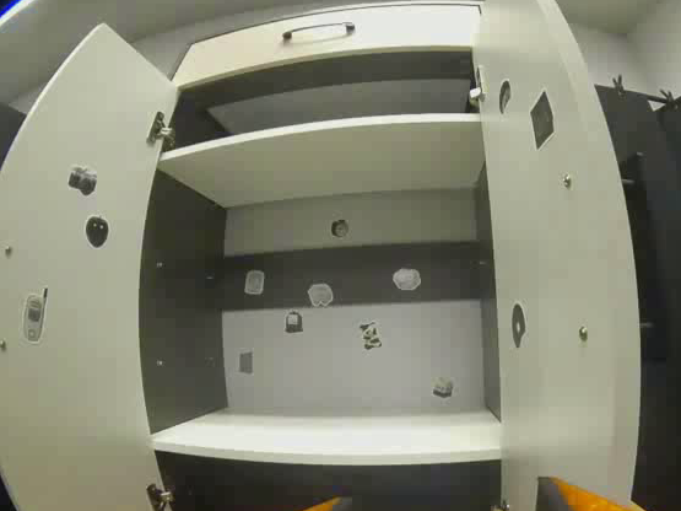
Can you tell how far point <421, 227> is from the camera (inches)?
Roughly 28.4 in.
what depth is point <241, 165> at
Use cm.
Around 57.2 cm.
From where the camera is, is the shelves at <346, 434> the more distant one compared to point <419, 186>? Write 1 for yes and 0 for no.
0
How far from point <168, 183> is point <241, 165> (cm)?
Somewhere around 12.3 cm.
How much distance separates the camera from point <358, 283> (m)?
0.721 m or so.
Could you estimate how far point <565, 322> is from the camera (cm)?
About 20.6 cm from the camera.
